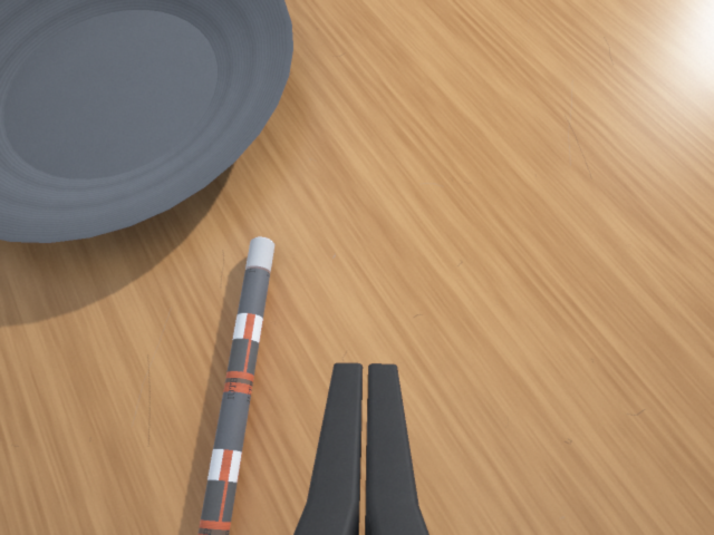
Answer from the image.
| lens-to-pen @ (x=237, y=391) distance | 0.20 meters |
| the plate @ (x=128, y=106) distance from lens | 0.27 meters |
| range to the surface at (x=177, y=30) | 0.29 meters |
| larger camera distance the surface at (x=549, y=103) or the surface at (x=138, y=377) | The surface at (x=549, y=103) |
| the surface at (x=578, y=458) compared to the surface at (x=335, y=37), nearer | The surface at (x=578, y=458) |
